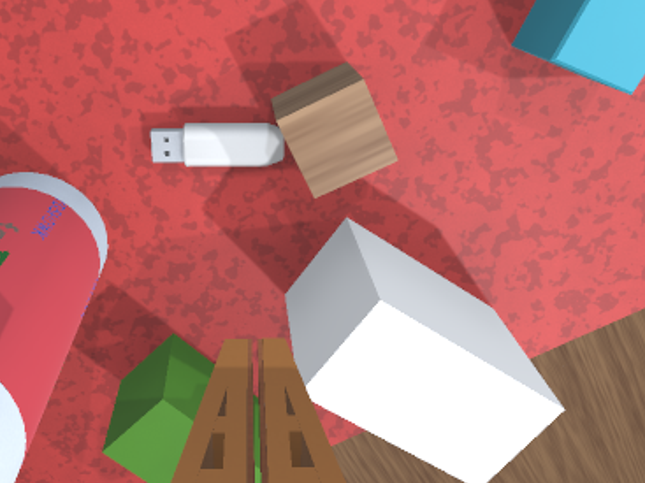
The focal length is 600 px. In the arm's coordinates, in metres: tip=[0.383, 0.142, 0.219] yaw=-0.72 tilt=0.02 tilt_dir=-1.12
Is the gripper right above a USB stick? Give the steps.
USB stick: pixel (218, 144)
Spot straight below the gripper: (245, 160)
Offset right in the picture ≈ -0.009 m
Offset up in the picture ≈ 0.011 m
Picture right, in the arm's axes = (cos(yaw), sin(yaw)) = (cos(-0.72), sin(-0.72)) = (0.752, -0.659)
Picture up, in the arm's axes = (-sin(yaw), cos(yaw)) = (0.659, 0.752)
Move = offset right · picture right + offset up · picture up = -0.009 · (0.752, -0.659) + 0.011 · (0.659, 0.752) = (0.000, 0.014) m
New position = tip + move = (0.383, 0.142) + (0.000, 0.014) = (0.383, 0.156) m
Distance to move = √(0.000² + 0.014²) = 0.014 m
Lined up (within 0.02 m)? 0.014 < 0.02, so yes
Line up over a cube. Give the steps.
Cube: pixel (600, 23)
Spot straight below the gripper: (245, 160)
Offset right in the picture ≈ 0.109 m
Offset up in the picture ≈ 0.053 m
Picture right, in the arm's axes = (cos(yaw), sin(yaw)) = (cos(-0.72), sin(-0.72)) = (0.752, -0.659)
Picture up, in the arm's axes = (-sin(yaw), cos(yaw)) = (0.659, 0.752)
Move = offset right · picture right + offset up · picture up = 0.109 · (0.752, -0.659) + 0.053 · (0.659, 0.752) = (0.117, -0.032) m
New position = tip + move = (0.383, 0.142) + (0.117, -0.032) = (0.500, 0.110) m
Distance to move = √(0.117² + (-0.032)²) = 0.121 m
Already lined up (within 0.02 m)? 0.121 ≥ 0.02, so no
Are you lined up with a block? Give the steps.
Block: pixel (333, 129)
Spot straight below the gripper: (245, 160)
Offset right in the picture ≈ 0.028 m
Offset up in the picture ≈ 0.021 m
Picture right, in the arm's axes = (cos(yaw), sin(yaw)) = (cos(-0.72), sin(-0.72)) = (0.752, -0.659)
Picture up, in the arm's axes = (-sin(yaw), cos(yaw)) = (0.659, 0.752)
Move = offset right · picture right + offset up · picture up = 0.028 · (0.752, -0.659) + 0.021 · (0.659, 0.752) = (0.035, -0.003) m
New position = tip + move = (0.383, 0.142) + (0.035, -0.003) = (0.418, 0.139) m
Distance to move = √(0.035² + (-0.003)²) = 0.035 m
Lined up (within 0.02 m)? 0.035 ≥ 0.02, so no
